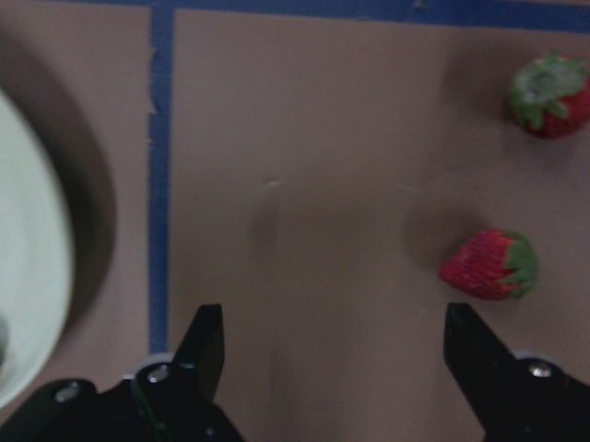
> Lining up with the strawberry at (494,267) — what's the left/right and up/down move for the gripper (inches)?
2.6 to the right / 0.6 up
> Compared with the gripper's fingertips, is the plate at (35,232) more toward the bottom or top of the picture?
top
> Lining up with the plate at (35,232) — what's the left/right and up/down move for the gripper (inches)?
5.0 to the left / 1.1 up
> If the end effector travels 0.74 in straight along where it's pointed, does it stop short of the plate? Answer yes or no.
yes
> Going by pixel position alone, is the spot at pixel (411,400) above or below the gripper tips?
below
